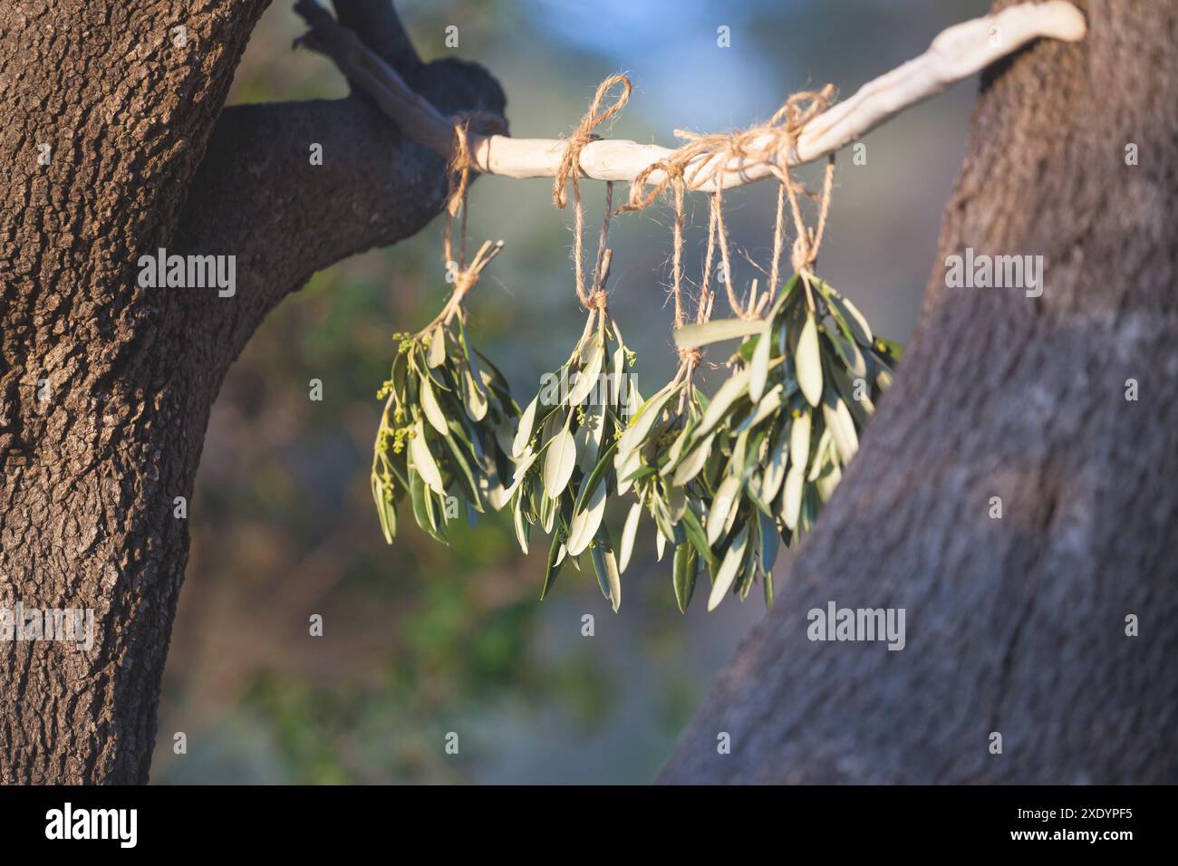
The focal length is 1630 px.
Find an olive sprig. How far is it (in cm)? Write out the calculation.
Position in the image: (782, 422)
Opposite edges: (711, 608), (829, 285)
Size in the image = √((829 − 711)² + (608 − 285)²) = 344 px
True size ≈ 17.9 cm
Depth = focal length × true size ÷ size in the image = 1630 × 17.9 ÷ 344 = 84.8 cm
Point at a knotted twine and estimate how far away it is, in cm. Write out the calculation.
Position in the image: (713, 169)
Opposite edges: (678, 325), (825, 85)
Size in the image = √((825 − 678)² + (325 − 85)²) = 281 px
True size ≈ 15.6 cm
Depth = focal length × true size ÷ size in the image = 1630 × 15.6 ÷ 281 = 90.5 cm
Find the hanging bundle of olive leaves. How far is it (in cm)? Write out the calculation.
Position in the image: (575, 447)
Opposite edges: (543, 596), (607, 250)
Size in the image = √((607 − 543)² + (596 − 250)²) = 352 px
True size ≈ 21.0 cm
Depth = focal length × true size ÷ size in the image = 1630 × 21.0 ÷ 352 = 97.2 cm
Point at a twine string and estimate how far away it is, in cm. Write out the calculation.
Position in the image: (574, 176)
Opposite edges: (581, 303), (602, 81)
Size in the image = √((602 − 581)² + (303 − 81)²) = 223 px
True size ≈ 13.3 cm
Depth = focal length × true size ÷ size in the image = 1630 × 13.3 ÷ 223 = 97.2 cm
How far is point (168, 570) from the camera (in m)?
0.955
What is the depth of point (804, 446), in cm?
83.3
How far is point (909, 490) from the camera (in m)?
0.734
